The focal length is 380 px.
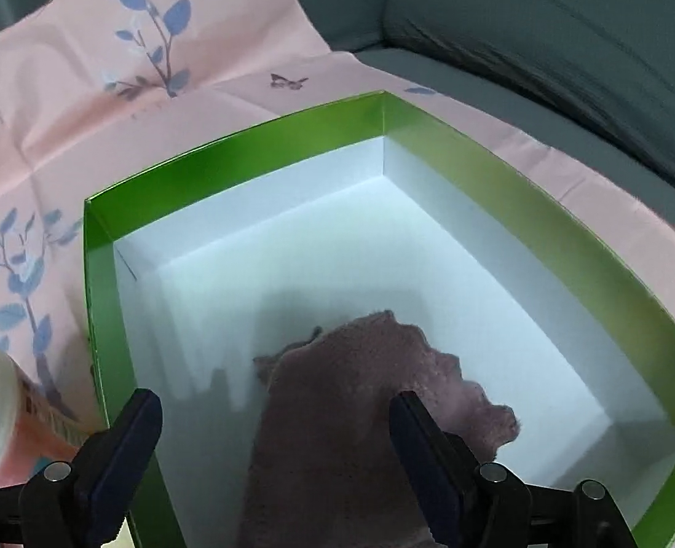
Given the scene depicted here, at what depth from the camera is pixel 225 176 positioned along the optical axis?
0.709ft

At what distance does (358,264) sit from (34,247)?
26.7 centimetres

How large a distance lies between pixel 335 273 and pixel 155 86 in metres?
0.391

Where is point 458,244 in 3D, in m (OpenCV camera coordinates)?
(0.078, -0.019, 0.235)

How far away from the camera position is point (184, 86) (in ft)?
1.443

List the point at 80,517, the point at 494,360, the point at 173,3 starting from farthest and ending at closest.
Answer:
the point at 173,3
the point at 494,360
the point at 80,517

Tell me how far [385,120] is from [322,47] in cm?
38.5

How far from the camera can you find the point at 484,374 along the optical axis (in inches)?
6.97

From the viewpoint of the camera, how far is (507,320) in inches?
7.75

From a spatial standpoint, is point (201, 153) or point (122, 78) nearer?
point (201, 153)

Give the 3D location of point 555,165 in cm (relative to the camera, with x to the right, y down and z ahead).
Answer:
(23.4, -11.5, 34.3)

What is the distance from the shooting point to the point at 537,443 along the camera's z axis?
0.152 metres

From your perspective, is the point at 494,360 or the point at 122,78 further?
the point at 122,78

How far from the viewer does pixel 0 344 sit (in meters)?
0.186

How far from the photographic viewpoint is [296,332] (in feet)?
0.640

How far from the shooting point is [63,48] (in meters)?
0.332

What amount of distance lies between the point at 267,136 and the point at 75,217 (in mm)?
189

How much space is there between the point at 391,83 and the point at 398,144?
0.894 feet

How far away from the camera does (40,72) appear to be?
32.3 centimetres

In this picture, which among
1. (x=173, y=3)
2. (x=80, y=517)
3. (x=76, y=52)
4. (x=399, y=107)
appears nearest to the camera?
(x=80, y=517)

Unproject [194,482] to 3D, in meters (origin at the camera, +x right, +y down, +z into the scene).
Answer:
(-0.060, 0.092, 0.140)

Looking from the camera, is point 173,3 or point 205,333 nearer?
point 205,333

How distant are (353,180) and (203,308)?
0.456 ft
